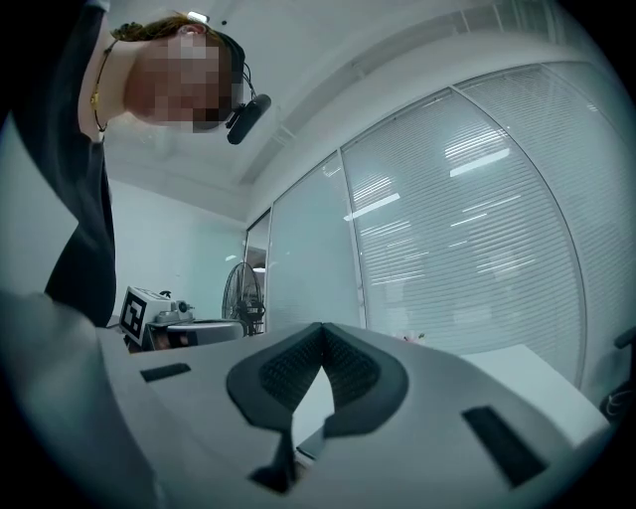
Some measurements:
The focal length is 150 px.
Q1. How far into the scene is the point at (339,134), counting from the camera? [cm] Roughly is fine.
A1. 118 centimeters

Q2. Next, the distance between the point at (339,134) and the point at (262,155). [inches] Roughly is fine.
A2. 63 inches

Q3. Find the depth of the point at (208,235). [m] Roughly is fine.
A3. 1.88 meters

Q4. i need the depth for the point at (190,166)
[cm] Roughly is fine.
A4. 188 centimeters

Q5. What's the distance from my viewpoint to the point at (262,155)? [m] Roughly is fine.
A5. 2.16 meters

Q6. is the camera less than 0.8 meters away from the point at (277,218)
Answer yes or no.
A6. No

